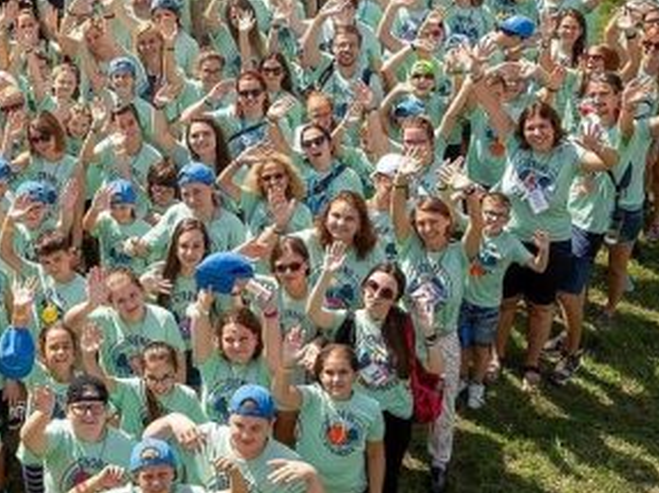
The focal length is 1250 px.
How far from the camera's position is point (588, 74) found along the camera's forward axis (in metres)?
9.67

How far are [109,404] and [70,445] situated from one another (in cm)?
28

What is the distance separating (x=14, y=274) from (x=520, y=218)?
341 centimetres

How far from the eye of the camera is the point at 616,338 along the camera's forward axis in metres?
9.89

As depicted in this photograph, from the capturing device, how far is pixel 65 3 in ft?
38.4

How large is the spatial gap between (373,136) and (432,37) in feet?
6.58

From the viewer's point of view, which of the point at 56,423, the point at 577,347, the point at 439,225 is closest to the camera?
the point at 56,423

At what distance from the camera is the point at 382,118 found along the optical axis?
8.98 m

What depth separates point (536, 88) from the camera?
9892mm

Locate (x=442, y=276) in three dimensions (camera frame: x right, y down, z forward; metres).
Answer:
(0.65, 0.18, 7.64)

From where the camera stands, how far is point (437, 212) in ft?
24.7

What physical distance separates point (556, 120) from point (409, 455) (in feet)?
7.92

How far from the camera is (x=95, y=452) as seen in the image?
5.98 metres

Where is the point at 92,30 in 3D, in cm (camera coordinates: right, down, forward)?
(-184, -169, 961)

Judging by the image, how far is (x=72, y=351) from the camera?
6240 millimetres

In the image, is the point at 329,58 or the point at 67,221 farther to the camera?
the point at 329,58

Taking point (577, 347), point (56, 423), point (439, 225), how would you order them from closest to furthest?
point (56, 423), point (439, 225), point (577, 347)

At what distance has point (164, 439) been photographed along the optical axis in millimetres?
5894

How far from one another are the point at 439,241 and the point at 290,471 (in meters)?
2.18

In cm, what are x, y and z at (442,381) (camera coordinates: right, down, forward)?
(66, 81, 773)

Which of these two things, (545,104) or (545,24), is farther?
(545,24)

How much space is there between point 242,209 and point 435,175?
128 centimetres

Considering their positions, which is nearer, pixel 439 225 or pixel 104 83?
pixel 439 225
